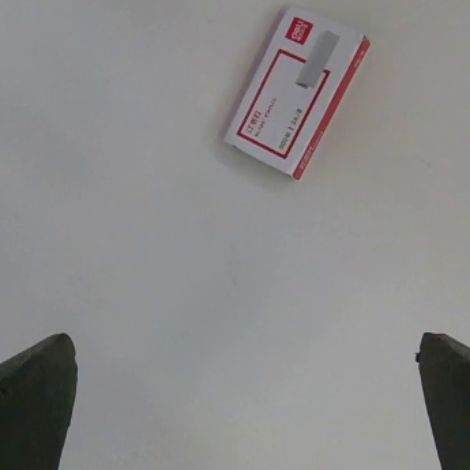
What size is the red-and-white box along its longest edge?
6.8 cm
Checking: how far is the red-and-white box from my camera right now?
26.0 cm
